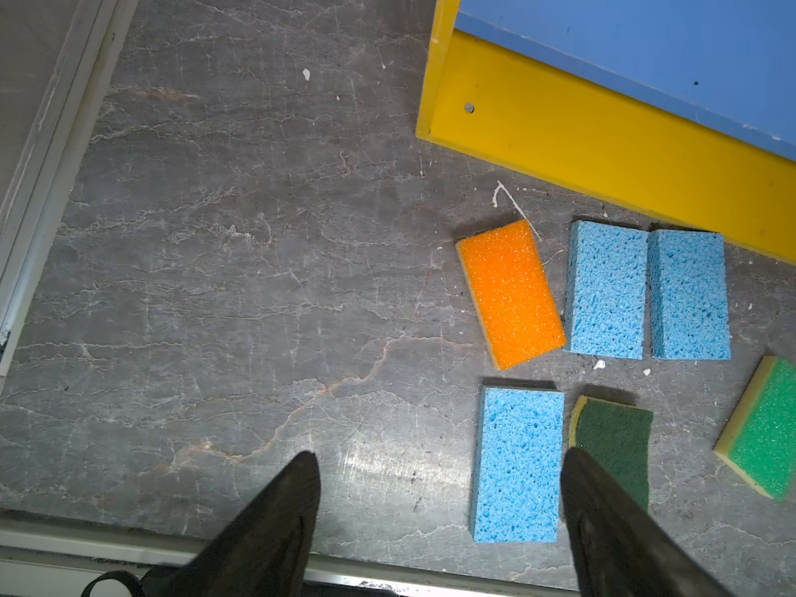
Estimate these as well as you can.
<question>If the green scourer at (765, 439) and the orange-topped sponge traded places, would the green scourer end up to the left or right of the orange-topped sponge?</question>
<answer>left</answer>
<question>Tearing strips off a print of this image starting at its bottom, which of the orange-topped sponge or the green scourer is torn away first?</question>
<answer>the green scourer</answer>
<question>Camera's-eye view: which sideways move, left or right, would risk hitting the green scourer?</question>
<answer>right</answer>
